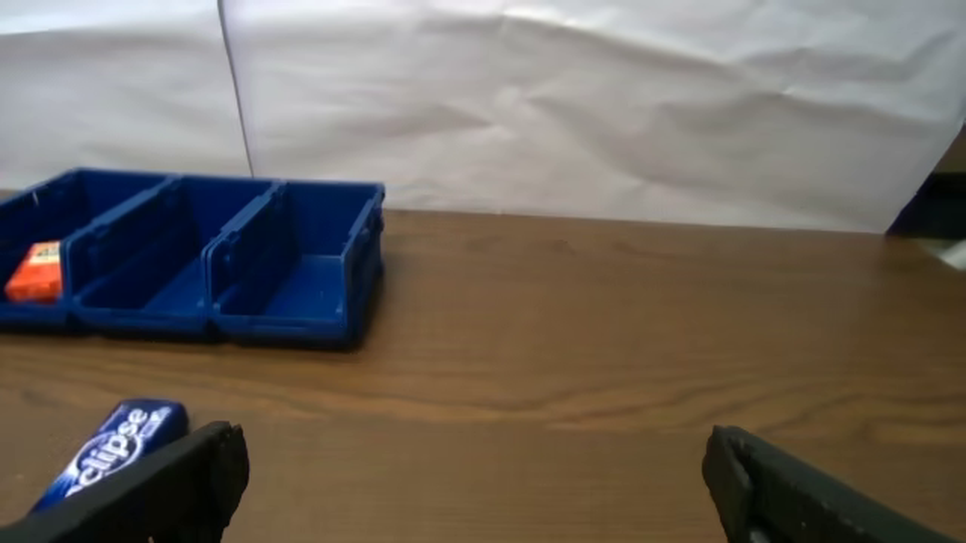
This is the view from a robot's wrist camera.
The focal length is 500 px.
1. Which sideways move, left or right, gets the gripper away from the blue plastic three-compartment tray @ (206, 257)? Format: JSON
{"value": "right"}
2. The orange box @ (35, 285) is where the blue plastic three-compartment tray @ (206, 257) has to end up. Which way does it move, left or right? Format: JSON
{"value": "left"}
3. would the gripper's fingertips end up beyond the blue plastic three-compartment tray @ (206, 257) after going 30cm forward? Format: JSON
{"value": true}
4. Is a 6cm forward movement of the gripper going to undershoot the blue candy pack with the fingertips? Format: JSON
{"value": true}
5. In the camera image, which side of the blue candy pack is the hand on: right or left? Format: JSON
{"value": "right"}
